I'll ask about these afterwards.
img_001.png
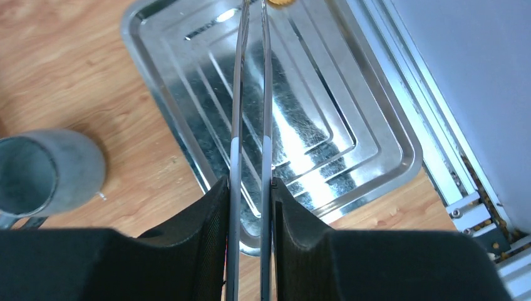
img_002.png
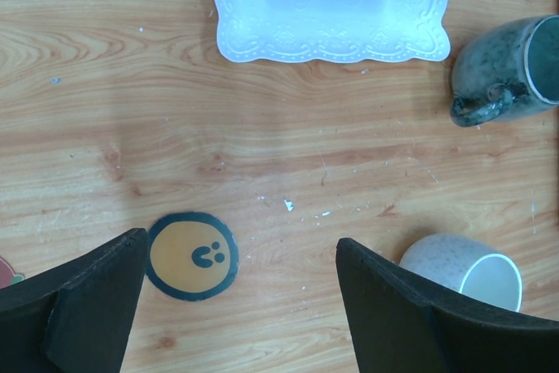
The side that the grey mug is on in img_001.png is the left.
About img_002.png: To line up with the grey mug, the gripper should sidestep right.
